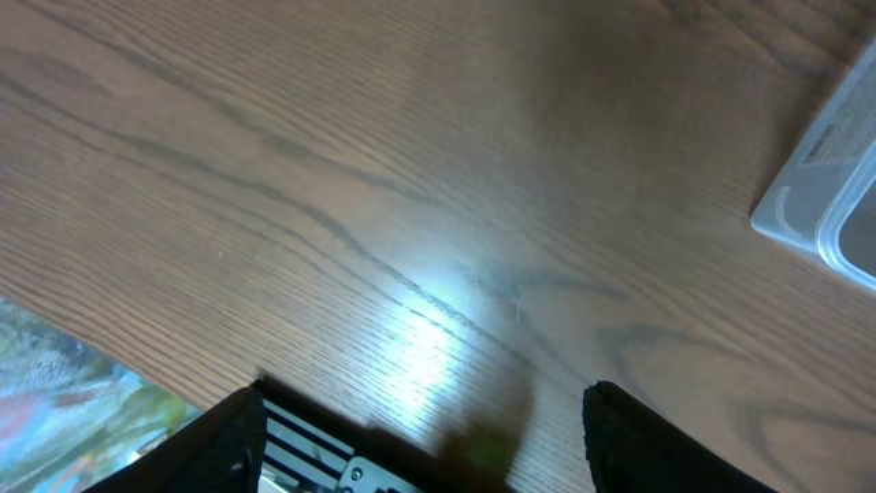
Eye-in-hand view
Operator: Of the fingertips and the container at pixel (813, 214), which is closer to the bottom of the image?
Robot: The fingertips.
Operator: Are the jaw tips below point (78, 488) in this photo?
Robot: No.
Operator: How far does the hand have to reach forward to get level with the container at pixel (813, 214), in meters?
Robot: 0.143 meters.
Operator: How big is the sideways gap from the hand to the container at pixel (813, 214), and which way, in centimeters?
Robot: Right by 19.5 centimeters.
